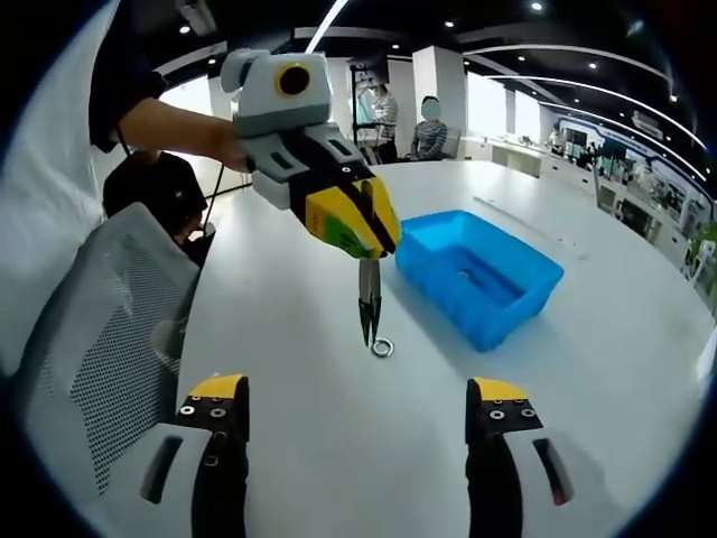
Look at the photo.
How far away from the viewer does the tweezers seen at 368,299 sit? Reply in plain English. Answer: About 14.4cm from the camera.
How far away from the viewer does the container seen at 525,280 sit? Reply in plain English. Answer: About 21.9cm from the camera.
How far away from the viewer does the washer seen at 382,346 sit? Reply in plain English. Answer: About 19.0cm from the camera.
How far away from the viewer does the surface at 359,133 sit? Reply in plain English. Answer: About 195.9cm from the camera.
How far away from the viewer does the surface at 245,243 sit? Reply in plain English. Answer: About 36.8cm from the camera.
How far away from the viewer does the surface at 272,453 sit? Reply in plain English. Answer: About 11.7cm from the camera.
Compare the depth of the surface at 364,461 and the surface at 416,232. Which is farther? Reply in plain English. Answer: The surface at 416,232 sits farther back.
